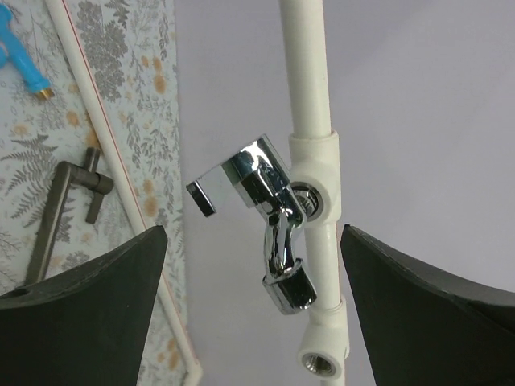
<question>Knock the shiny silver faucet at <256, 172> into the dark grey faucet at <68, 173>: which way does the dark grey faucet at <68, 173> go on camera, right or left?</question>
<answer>left</answer>
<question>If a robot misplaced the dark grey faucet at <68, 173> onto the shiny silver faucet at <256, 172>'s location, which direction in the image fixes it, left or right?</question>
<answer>left</answer>
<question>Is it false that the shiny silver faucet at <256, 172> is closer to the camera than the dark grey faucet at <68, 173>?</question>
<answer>no</answer>
